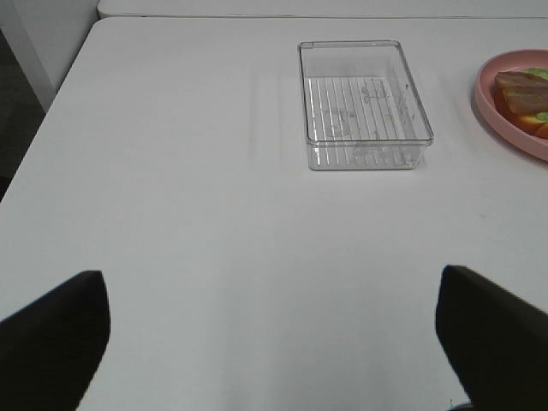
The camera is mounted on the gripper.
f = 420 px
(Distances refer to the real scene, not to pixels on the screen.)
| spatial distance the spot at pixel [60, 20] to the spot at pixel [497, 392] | 658 mm |
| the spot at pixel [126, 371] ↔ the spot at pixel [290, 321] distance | 137 mm |
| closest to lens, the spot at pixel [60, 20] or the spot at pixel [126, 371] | the spot at pixel [126, 371] |
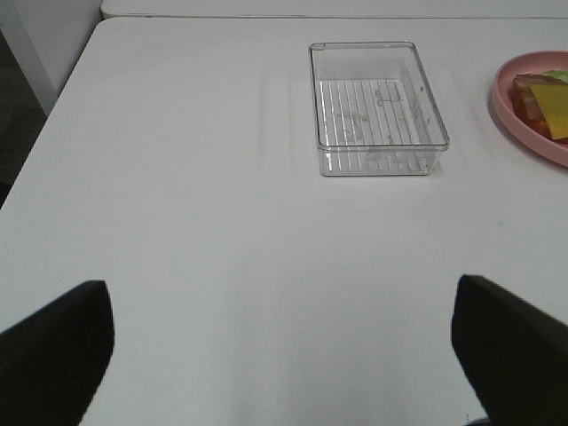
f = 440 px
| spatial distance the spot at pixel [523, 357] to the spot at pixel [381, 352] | 281 mm |
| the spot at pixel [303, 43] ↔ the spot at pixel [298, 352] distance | 452 mm |
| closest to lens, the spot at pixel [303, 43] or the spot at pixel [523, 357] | the spot at pixel [523, 357] |
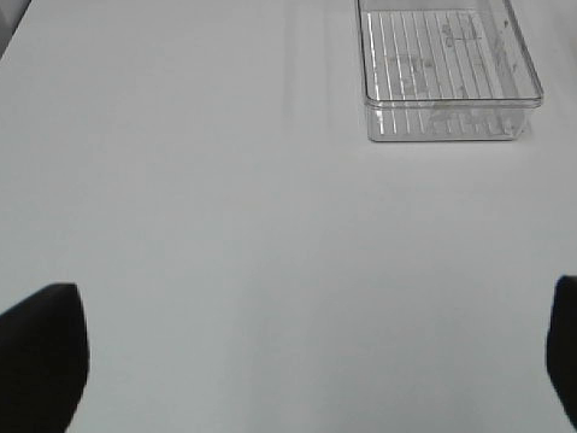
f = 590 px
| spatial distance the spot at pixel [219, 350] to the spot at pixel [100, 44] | 326 mm |
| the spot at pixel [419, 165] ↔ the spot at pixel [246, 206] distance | 138 mm |
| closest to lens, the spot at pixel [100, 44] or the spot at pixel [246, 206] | the spot at pixel [246, 206] |
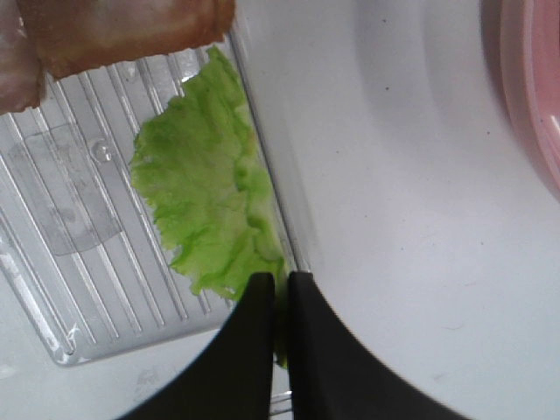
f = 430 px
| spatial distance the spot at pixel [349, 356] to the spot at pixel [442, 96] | 129 mm |
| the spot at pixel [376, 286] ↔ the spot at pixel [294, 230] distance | 48 mm |
